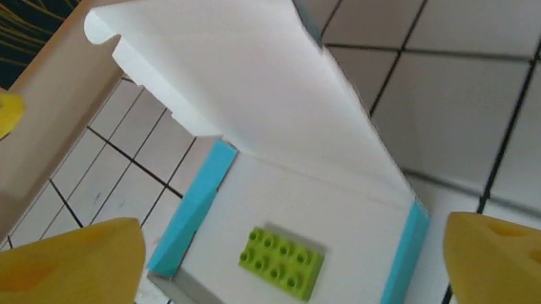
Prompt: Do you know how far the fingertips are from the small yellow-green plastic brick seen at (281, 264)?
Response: The fingertips are 190 mm from the small yellow-green plastic brick seen at (281, 264).

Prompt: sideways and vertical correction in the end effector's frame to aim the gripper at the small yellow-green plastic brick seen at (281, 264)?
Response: In the end effector's frame, pointing the fingers straight at the small yellow-green plastic brick seen at (281, 264) calls for a shift of 3 mm left and 151 mm down.

